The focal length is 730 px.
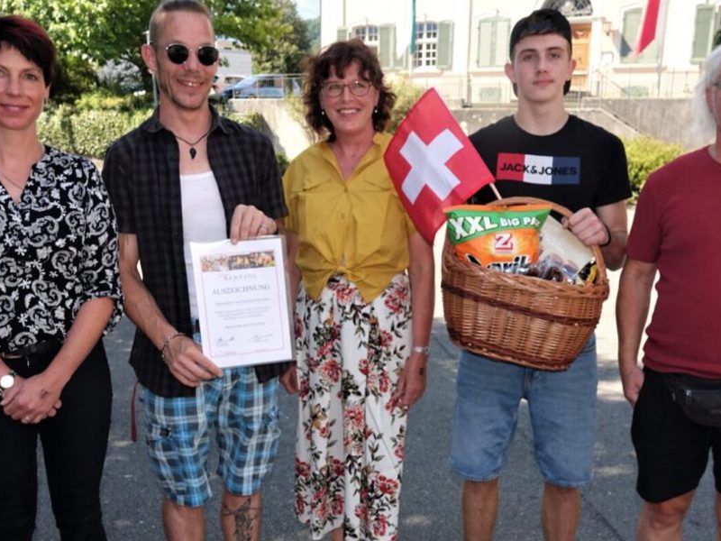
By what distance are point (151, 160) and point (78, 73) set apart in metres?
24.3

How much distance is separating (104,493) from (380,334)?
1.99 meters

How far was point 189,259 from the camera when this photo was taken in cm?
271

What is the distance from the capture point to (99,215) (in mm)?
2445

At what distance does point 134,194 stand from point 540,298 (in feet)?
4.83

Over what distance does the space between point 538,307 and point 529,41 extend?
1123 millimetres

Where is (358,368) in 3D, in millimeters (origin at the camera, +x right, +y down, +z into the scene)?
(-9, 389, 2919)

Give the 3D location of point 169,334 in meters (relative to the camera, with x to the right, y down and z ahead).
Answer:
(-0.68, 0.23, 2.64)

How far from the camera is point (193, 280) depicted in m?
2.74

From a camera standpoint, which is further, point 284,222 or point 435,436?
point 435,436

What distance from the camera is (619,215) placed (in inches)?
113

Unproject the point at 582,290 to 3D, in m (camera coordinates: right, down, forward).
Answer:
(0.75, 0.07, 2.45)

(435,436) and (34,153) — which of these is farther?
(435,436)

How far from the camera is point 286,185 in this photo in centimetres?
308

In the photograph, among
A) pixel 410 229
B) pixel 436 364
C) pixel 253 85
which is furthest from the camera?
pixel 253 85

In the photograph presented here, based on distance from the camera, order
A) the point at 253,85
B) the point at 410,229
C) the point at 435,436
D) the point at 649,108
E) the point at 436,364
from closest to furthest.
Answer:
the point at 410,229 < the point at 435,436 < the point at 436,364 < the point at 649,108 < the point at 253,85

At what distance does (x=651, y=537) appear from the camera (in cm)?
283

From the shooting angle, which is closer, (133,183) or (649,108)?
(133,183)

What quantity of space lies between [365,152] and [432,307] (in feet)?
2.25

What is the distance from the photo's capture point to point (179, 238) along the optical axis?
268 cm

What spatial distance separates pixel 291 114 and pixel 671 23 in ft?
39.7

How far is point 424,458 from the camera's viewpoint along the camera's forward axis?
4299 millimetres

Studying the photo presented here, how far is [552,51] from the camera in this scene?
286 centimetres
